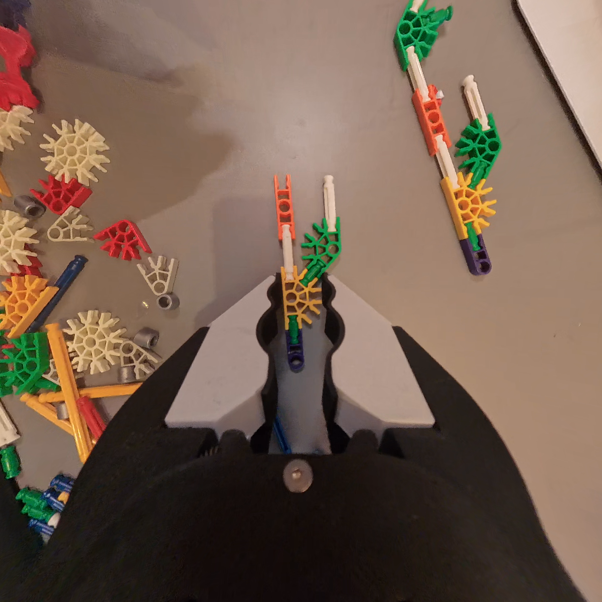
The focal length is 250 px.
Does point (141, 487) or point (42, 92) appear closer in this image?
point (141, 487)

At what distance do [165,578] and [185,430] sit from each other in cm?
2.6

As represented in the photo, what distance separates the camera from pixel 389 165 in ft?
0.51

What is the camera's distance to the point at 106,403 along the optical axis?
0.515ft

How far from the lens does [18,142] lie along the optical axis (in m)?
0.15

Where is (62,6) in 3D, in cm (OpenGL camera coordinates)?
(-14.6, 18.0, -15.4)

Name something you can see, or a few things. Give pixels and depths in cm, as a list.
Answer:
- longer build (467, 204): 14.8 cm
- small build (311, 258): 14.9 cm

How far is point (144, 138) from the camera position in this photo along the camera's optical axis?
0.15 m

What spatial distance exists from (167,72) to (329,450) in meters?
0.25

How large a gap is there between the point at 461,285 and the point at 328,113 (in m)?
0.13

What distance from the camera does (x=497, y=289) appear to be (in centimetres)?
15.4

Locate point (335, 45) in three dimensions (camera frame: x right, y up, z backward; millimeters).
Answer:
(21, 156, -154)

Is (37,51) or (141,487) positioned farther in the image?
(37,51)

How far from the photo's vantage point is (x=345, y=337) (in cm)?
8.9

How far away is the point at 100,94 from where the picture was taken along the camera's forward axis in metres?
0.15

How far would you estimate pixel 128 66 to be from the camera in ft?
0.51

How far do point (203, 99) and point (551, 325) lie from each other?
0.25 meters

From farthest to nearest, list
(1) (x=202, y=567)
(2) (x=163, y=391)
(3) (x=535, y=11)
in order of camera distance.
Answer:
(3) (x=535, y=11)
(2) (x=163, y=391)
(1) (x=202, y=567)
